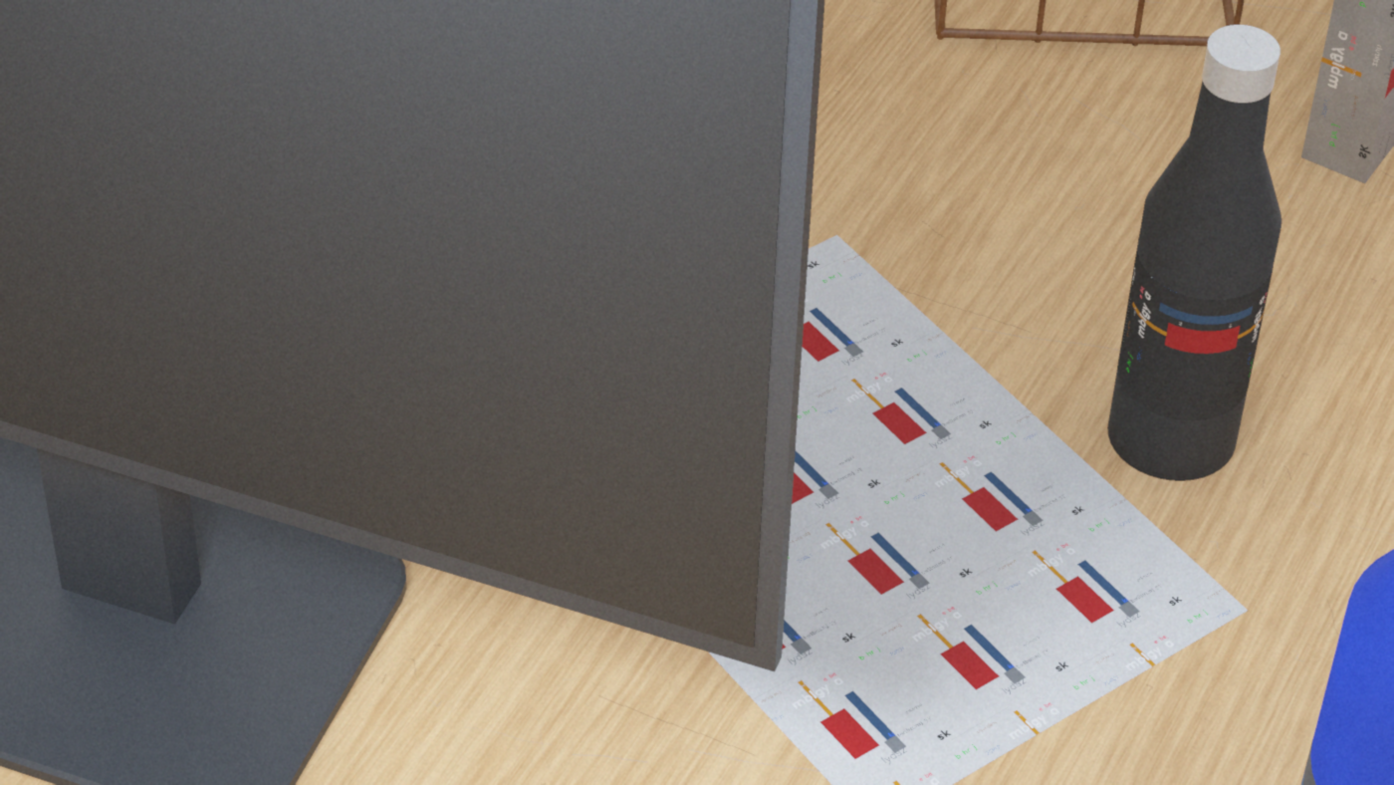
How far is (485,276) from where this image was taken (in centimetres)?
114.9

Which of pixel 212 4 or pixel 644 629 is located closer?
pixel 212 4

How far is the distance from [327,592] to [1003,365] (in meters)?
0.345

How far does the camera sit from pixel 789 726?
1.365 m

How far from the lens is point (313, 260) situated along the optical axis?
1176mm

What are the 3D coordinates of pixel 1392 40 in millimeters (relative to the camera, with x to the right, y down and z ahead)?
(337, -171, 1554)

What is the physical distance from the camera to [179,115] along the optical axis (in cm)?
114.9

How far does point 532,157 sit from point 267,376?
18.6 cm

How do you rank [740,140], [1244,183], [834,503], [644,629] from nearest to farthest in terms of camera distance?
[740,140] → [644,629] → [1244,183] → [834,503]

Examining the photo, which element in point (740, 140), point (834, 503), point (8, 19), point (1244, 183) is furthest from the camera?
point (834, 503)

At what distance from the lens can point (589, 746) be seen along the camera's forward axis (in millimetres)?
1355

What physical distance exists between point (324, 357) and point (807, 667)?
29.0 cm

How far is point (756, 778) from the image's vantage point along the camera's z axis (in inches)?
52.97

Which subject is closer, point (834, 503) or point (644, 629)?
point (644, 629)

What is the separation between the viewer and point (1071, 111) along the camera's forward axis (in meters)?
1.654

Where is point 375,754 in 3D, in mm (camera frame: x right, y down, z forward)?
(-135, 152, 1349)

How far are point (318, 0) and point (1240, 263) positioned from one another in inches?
18.51

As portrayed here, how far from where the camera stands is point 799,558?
4.699 ft

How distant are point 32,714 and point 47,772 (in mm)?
31

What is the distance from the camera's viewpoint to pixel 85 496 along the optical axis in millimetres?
1344

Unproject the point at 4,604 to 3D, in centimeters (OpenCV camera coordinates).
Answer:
(-30.0, 9.2, 139.0)

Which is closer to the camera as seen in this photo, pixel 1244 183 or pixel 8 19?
pixel 8 19

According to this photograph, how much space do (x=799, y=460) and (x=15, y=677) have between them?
366mm
